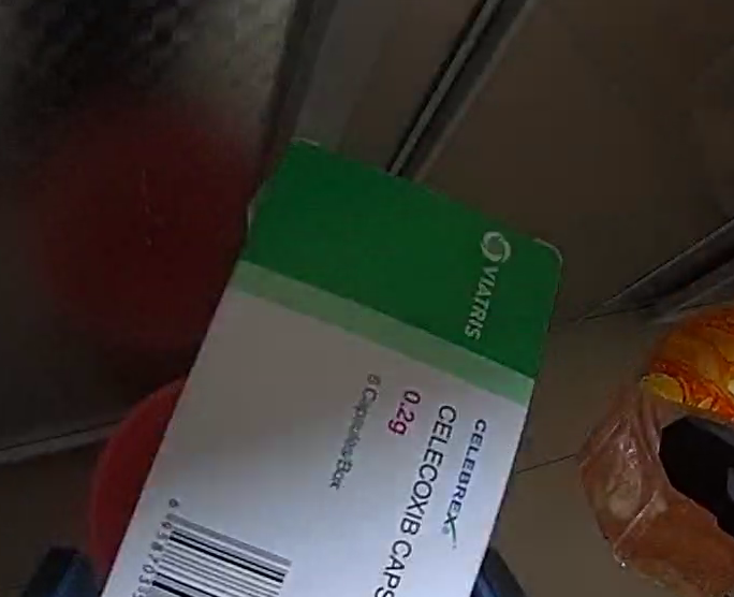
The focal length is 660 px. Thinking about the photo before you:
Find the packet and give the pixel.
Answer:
[721,362]

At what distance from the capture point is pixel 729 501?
0.089 meters

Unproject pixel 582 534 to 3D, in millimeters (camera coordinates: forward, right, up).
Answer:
(734, 270, -276)

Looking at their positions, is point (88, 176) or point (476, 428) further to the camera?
point (88, 176)

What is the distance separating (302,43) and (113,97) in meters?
0.056

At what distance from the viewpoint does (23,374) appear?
36.2cm

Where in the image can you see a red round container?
[131,470]

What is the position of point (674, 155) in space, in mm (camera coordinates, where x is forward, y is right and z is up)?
(357, 185, 89)

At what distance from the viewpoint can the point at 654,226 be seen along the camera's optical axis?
487 mm

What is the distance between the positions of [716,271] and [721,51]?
0.565 m

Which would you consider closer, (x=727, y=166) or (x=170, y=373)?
(x=727, y=166)

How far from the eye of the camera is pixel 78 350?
0.359 m

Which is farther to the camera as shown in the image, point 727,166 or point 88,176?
point 727,166

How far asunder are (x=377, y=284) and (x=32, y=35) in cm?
10.8

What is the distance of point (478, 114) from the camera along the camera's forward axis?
254 millimetres

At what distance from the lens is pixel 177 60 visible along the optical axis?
17.0cm

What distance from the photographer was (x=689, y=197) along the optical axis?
0.436 meters

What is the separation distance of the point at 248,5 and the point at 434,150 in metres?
0.120

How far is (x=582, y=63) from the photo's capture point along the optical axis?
237 mm
